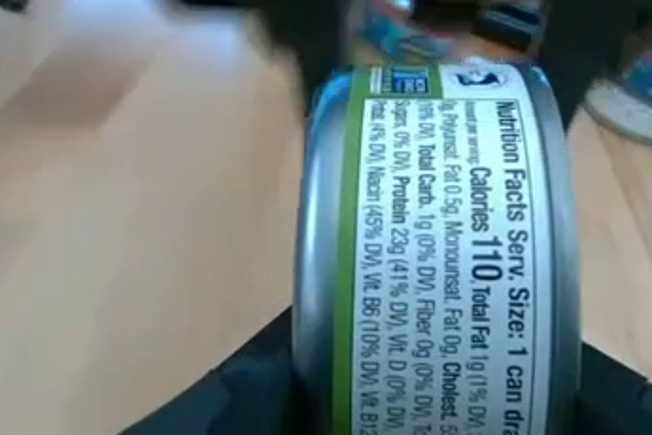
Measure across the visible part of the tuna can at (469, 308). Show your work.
Actual size ≈ 3.4 cm
Endpoints: (295, 308), (577, 308)
Size in pixels = 577 - 295 = 282 px
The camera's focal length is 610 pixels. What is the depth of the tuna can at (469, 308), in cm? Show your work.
Distance from the camera = focal length * actual size / size in pixels = 610 * 3.4 / 282 = 7.4 cm
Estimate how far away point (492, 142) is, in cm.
8.0
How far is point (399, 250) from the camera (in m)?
0.07
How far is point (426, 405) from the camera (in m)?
0.07
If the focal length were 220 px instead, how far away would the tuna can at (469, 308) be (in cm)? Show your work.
Distance from the camera = focal length * actual size / size in pixels = 220 * 3.4 / 282 = 2.7 cm
